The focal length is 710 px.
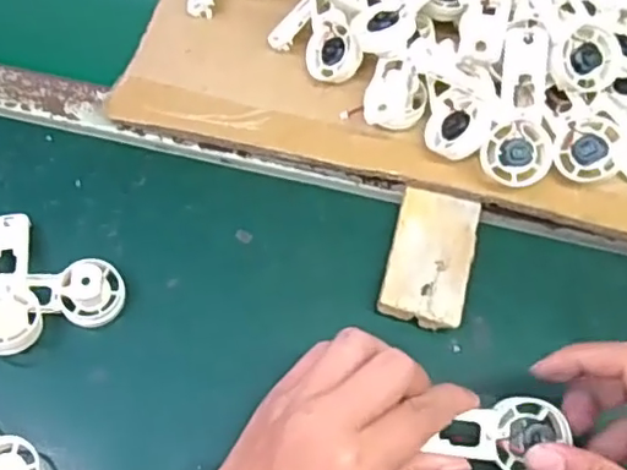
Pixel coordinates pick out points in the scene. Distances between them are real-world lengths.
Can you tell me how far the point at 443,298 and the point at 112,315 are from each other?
0.20 m

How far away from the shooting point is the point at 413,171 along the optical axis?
0.46 metres

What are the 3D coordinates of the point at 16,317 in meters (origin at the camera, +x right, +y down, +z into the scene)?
(-0.174, 0.049, 0.394)

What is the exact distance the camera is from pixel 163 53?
1.653 feet

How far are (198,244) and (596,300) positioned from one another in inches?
9.75

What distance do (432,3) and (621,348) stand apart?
255 mm

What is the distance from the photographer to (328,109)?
48.4 cm

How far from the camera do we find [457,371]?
42.5cm

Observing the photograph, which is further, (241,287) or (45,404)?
(241,287)

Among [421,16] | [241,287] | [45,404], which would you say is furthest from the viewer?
[421,16]

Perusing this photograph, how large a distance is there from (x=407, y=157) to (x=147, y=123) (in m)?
0.18

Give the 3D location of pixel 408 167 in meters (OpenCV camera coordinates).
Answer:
(0.059, -0.044, 0.463)

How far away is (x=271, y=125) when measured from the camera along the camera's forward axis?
47.4cm

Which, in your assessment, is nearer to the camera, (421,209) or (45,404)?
(45,404)

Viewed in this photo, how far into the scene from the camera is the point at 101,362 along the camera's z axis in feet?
1.36

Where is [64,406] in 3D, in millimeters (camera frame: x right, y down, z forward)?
(-146, 101, 398)

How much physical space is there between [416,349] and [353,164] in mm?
124

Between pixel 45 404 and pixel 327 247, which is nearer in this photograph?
pixel 45 404

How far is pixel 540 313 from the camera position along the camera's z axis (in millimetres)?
451

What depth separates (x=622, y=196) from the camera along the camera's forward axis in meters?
0.47

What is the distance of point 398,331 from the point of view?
0.43 m

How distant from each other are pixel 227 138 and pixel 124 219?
0.09m

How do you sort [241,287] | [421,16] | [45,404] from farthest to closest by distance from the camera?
[421,16] > [241,287] > [45,404]
